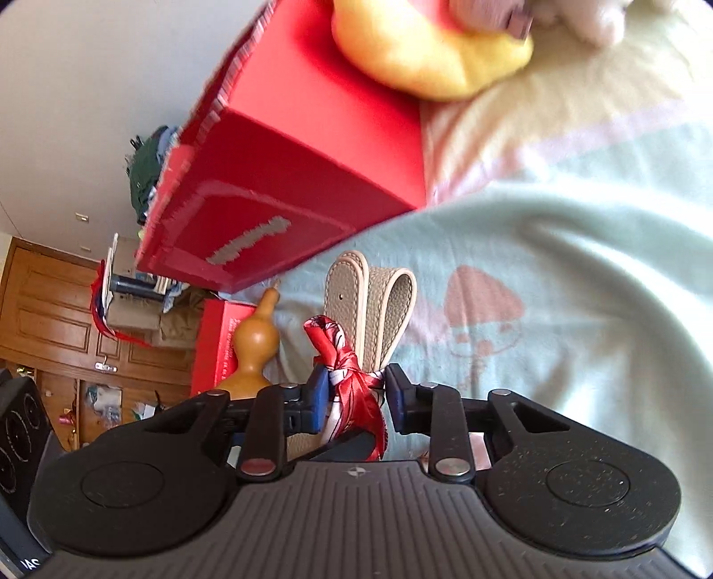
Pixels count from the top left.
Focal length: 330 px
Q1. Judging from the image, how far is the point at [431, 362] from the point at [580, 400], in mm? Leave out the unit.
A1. 76

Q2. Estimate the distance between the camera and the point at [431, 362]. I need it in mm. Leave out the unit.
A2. 160

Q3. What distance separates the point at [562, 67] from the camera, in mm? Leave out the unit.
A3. 120

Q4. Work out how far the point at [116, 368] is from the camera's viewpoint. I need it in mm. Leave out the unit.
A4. 1943

